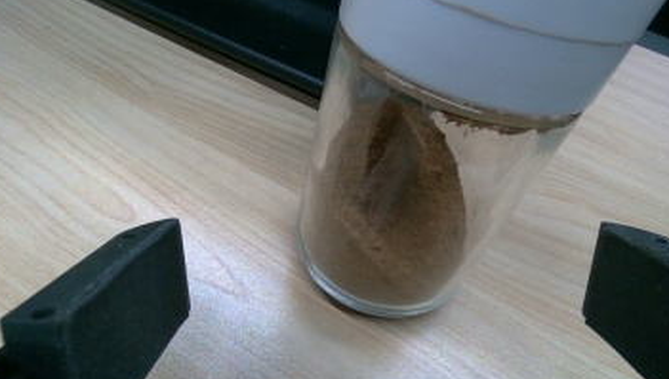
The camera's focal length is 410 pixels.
Operator: the brown spice jar at (412, 157) or the surface at (338, 290) nearer to camera
Robot: the brown spice jar at (412, 157)
Operator: Checking: how far is the surface at (391, 231) from my camera right now?
Robot: 104 mm
Operator: Distance of the surface at (208, 195) from camera < 90 mm? Yes or no?
Robot: no
Operator: Who is nearer to the camera, the surface at (364, 168) or the surface at (586, 364)?
Robot: the surface at (364, 168)
Operator: Looking at this photo, what's the depth of the surface at (250, 63)?
Robot: 217 mm
Operator: I need to know if the surface at (448, 332) is closer than 77 mm to the camera. Yes or no?
Robot: no
